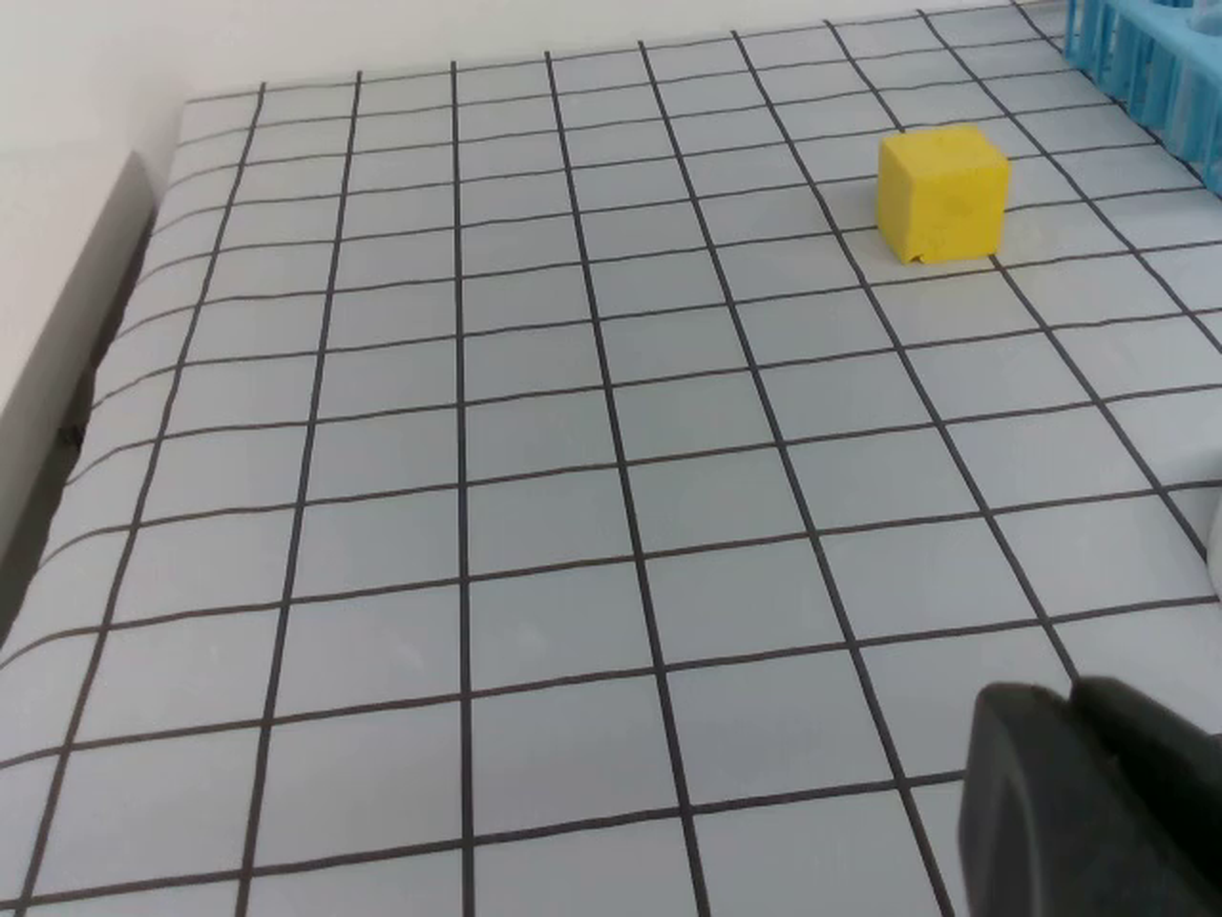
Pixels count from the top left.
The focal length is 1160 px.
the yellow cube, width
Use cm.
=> approx. 4.5 cm
